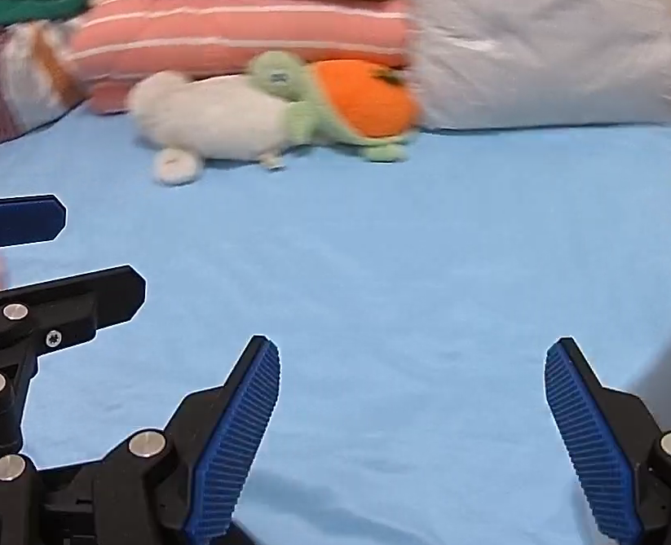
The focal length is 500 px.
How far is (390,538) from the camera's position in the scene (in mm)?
368

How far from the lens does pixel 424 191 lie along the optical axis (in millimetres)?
647

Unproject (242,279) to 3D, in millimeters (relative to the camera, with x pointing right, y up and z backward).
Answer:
(-106, -9, -569)

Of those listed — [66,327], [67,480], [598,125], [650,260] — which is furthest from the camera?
[598,125]

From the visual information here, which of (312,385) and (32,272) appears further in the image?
(32,272)

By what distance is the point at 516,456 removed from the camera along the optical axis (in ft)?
1.321

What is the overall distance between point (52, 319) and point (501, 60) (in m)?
0.684

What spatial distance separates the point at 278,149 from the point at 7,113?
60.8 centimetres

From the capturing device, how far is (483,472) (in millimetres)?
398

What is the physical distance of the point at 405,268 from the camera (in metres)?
0.561

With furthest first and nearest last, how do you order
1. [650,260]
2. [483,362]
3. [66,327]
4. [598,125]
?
[598,125]
[650,260]
[483,362]
[66,327]

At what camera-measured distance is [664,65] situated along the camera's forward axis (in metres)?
0.636

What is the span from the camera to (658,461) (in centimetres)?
6.6

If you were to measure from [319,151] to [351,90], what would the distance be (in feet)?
0.343

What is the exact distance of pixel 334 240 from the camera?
0.599 meters

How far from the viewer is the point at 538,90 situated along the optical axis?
2.170 feet

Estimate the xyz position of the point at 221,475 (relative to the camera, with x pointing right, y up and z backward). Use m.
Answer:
(-0.020, -0.035, -0.081)

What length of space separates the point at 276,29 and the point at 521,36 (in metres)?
0.366

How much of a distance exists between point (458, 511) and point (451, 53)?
1.931 ft

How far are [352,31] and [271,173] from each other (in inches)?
9.68

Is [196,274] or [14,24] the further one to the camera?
[14,24]

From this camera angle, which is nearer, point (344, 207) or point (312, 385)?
point (312, 385)

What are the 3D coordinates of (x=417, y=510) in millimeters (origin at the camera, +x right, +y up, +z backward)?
(62, -199, -382)
